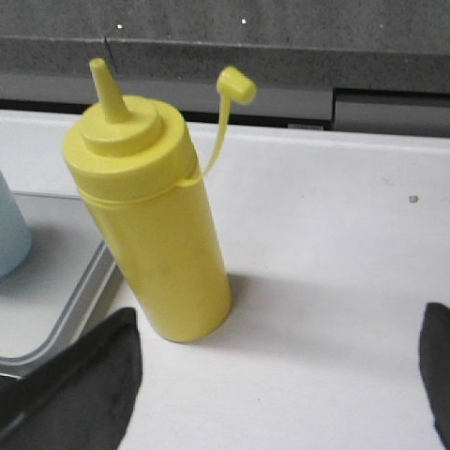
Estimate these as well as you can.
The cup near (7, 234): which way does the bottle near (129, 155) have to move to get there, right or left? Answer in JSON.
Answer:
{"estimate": "left"}
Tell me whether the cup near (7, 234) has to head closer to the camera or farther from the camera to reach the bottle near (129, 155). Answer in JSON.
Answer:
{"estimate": "closer"}
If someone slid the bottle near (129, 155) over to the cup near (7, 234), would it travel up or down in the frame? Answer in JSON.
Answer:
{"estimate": "down"}
